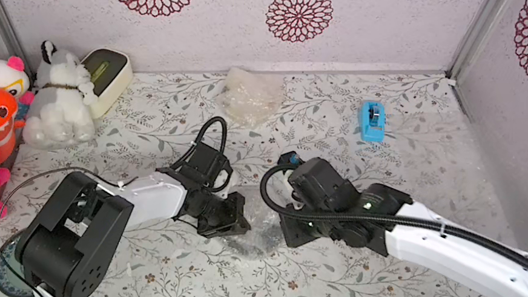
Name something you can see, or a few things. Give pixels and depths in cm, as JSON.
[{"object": "blue patterned green plate", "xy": [12, 274], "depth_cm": 50.8}, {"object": "grey white husky plush", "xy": [64, 91], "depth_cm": 102.5}, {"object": "blue tape dispenser", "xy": [373, 115], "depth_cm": 109.8}]
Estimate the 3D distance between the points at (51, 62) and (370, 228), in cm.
77.8
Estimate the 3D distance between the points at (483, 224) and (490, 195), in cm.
7.9
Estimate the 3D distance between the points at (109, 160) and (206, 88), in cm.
32.1
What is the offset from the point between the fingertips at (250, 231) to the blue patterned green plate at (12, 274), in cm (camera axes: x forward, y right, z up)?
-42.1, -29.4, 5.8
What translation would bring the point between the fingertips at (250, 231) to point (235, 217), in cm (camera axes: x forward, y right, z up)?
-9.2, -3.4, 5.0
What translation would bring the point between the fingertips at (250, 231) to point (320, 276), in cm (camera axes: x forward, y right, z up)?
-3.7, 13.6, -7.8
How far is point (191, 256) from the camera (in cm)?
91.8
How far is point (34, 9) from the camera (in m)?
1.115
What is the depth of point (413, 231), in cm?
53.0
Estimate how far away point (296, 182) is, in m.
0.644
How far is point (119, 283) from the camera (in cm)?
88.3
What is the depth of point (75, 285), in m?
0.492
